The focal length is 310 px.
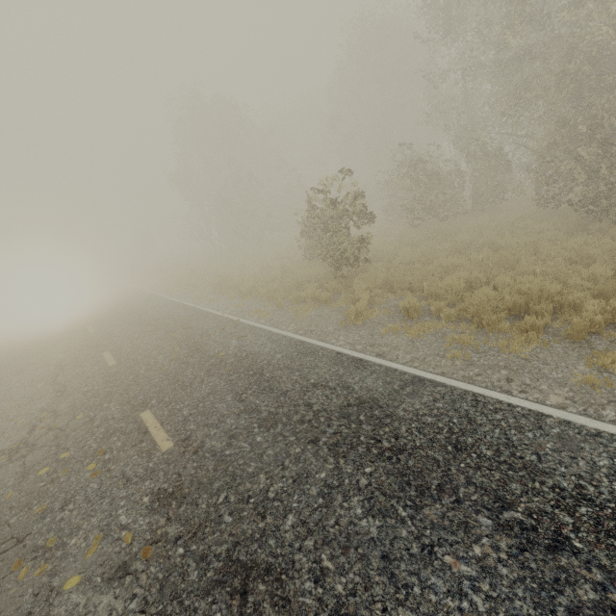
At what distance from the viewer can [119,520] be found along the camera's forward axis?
3.66 meters

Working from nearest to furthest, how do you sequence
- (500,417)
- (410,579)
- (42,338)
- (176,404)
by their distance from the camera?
(410,579), (500,417), (176,404), (42,338)

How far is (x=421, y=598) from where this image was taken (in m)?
2.37

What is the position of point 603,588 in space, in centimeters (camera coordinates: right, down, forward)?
(212, 201, 221)

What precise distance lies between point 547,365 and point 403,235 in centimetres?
1278

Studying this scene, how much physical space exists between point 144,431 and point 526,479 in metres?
5.38

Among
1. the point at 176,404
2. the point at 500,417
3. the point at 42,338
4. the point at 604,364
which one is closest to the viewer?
the point at 500,417

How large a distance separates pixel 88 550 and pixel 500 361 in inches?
247

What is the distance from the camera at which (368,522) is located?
3.00 m

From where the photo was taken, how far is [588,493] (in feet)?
9.34

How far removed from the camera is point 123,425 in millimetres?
5508

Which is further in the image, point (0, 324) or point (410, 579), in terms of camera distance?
point (0, 324)

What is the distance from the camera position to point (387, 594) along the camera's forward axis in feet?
8.00

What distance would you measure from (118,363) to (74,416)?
90.8 inches

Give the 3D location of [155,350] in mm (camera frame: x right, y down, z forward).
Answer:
(-4319, 1212, 8719)

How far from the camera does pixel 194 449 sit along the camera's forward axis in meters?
4.50

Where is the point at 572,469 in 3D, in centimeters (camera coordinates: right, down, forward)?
(265, 162, 309)

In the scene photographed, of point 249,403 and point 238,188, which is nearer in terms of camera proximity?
point 249,403

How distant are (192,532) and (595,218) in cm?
1499

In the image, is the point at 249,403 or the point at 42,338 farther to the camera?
the point at 42,338

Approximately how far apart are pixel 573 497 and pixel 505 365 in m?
2.59

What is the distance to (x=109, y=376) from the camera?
770 centimetres

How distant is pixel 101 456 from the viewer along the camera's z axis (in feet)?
15.9
